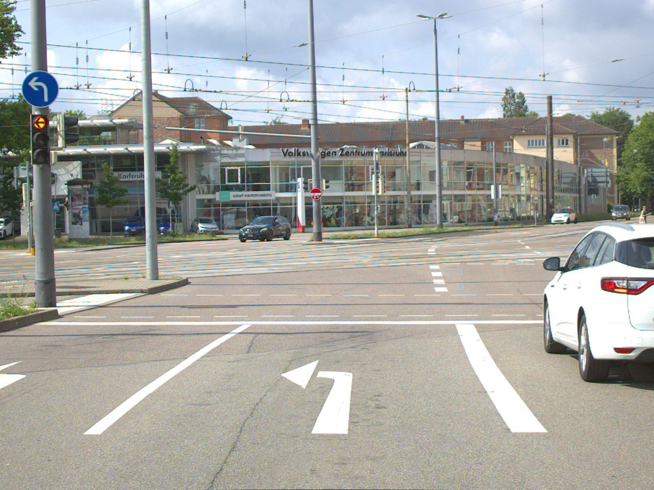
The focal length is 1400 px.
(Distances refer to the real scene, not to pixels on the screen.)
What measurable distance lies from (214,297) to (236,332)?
7.82 metres

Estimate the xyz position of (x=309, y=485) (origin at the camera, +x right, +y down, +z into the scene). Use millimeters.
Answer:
(-101, 1345, 7877)

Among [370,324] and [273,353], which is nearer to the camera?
[273,353]

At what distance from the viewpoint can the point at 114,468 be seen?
8358 mm

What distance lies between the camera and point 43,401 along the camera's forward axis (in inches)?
450

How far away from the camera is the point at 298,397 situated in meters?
11.6

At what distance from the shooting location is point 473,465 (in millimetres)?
8487

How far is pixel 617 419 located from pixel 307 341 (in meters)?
6.67

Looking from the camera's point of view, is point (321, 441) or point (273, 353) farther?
point (273, 353)

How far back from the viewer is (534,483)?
7.92 meters

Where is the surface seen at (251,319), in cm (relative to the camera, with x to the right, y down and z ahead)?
(-110, 108, 2047)

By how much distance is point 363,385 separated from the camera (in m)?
12.5

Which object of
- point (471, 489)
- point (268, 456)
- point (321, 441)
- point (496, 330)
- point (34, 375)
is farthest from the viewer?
point (496, 330)

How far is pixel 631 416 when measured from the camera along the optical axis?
34.8 ft

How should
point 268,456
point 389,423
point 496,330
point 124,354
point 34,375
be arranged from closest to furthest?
point 268,456, point 389,423, point 34,375, point 124,354, point 496,330

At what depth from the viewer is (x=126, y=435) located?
953cm

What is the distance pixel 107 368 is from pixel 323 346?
3254mm

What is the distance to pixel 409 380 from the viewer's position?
507 inches

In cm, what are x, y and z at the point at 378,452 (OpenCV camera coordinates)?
(33, 132, 898)

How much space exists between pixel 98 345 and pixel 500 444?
777cm

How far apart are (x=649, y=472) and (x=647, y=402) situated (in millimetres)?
3173

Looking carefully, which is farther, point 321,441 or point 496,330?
point 496,330

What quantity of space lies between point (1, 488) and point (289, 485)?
1598mm
